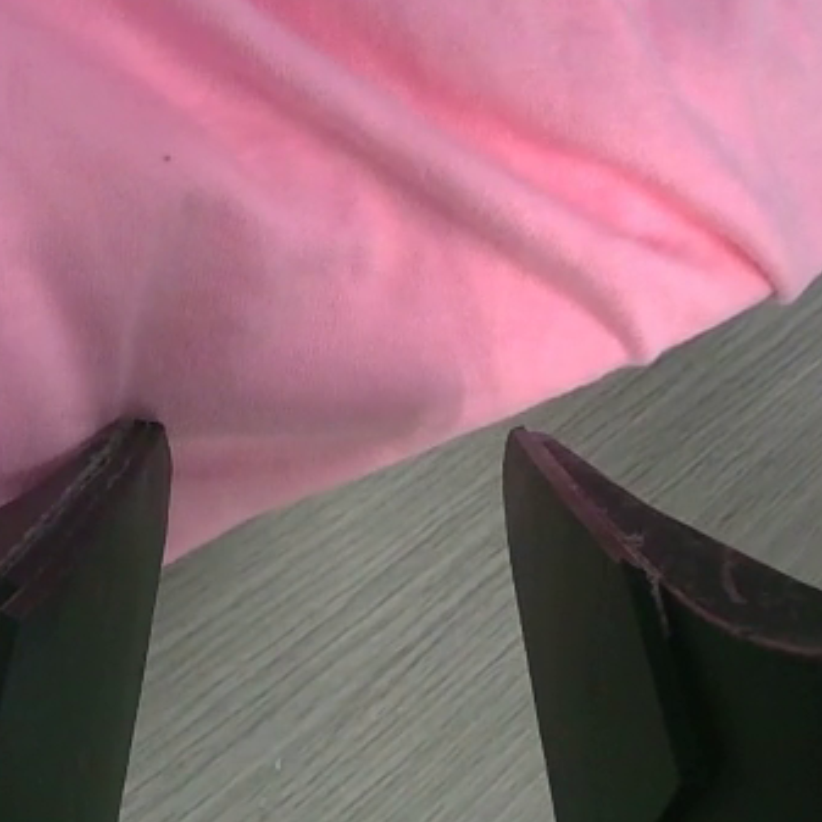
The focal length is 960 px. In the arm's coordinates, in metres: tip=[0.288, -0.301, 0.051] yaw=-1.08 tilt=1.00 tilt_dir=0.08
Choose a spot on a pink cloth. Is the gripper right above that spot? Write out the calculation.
Pink cloth: at (308, 103)
Going straight down, the gripper lands at: (304, 446)
Gap right in the image ≈ -0.008 m
Gap up in the image ≈ 0.052 m
Image right, in the arm's axes = (cos(yaw), sin(yaw)) = (cos(-1.08), sin(-1.08)) = (0.471, -0.882)
Image up, in the arm's axes = (-sin(yaw), cos(yaw)) = (0.882, 0.471)
Move = gap right × image right + gap up × image up = -0.008 × (0.471, -0.882) + 0.052 × (0.882, 0.471) = (0.042, 0.032) m
Goal = tip + move = (0.288, -0.301) + (0.042, 0.032) = (0.330, -0.269) m
Distance to move = √(0.042² + 0.032²) = 0.053 m
Lined up (within 0.02 m)? 0.053 ≥ 0.02, so no
